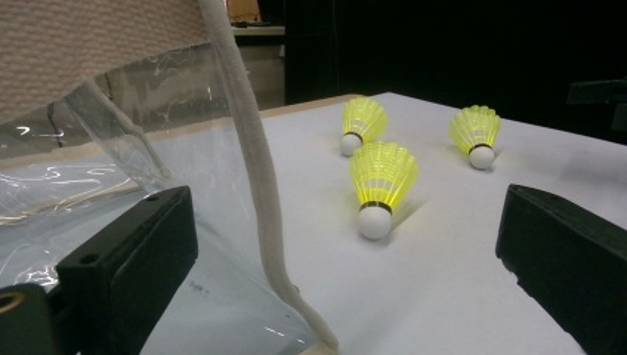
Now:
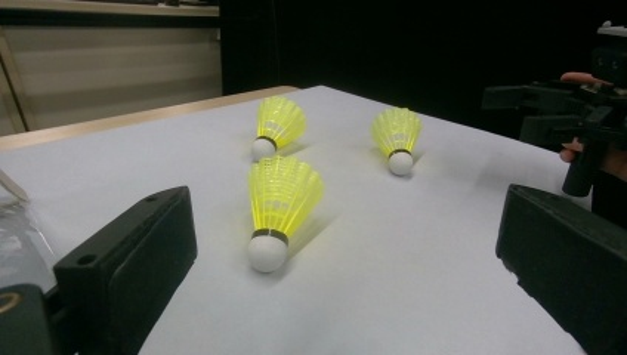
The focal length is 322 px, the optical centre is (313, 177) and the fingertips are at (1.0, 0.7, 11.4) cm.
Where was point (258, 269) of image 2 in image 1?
[367, 236]
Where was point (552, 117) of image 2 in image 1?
out of view
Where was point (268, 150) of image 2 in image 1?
[356, 144]
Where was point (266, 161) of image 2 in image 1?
[370, 146]
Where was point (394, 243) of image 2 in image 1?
[485, 224]
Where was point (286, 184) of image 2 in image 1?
[388, 165]
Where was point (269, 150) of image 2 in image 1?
[357, 144]
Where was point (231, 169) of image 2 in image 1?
[323, 160]
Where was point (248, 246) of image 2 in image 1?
[358, 216]
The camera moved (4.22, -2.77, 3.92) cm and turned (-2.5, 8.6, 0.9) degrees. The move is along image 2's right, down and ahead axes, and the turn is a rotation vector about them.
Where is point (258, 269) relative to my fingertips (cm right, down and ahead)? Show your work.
Same point in image 1: (367, 236)
Lens distortion: small
Without the rotation = (367, 236) rotated by (2.5, -8.6, -0.9) degrees = (319, 220)
Parallax in x = 319 - 258 = 61 px
Pixels from centre = 319 - 313 = 6 px
Depth = (focal length * move right - pixels from centre * move ahead) / parallax = (322 * 4.22 - 6 * 3.92) / 61 = (1358.84 - 23.52) / 61 = 1335.32 / 61 = 21.9 cm
Right of the camera = (x - centre x) * depth / focal length = (258 - 313) * 21.9 / 322 = -3.7 cm
Down from the camera = (y - centre y) * depth / focal length = (269 - 177) * 21.9 / 322 = 6.3 cm
From the fingertips = (right, down, depth) - fingertips = (-3.7, 6.3, 21.9) - (1.0, 0.7, 11.4) = (-4.7, 5.6, 10.5) cm
Would the fingertips close on that exact spot? no
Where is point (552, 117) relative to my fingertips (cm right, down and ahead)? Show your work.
Same point in image 1: out of view, so can't triangulate
Depth ≈ 26.5 cm
Right of the camera = (x - centre x) * depth / focal length = (552 - 313) * 26.5 / 322 = 19.7 cm
Down from the camera = (y - centre y) * depth / focal length = (117 - 177) * 26.5 / 322 = -4.9 cm
From the fingertips = (right, down, depth) - fingertips = (19.7, -4.9, 26.5) - (1.0, 0.7, 11.4) = (18.7, -5.6, 15.1) cm
Would the fingertips close on that exact spot? no
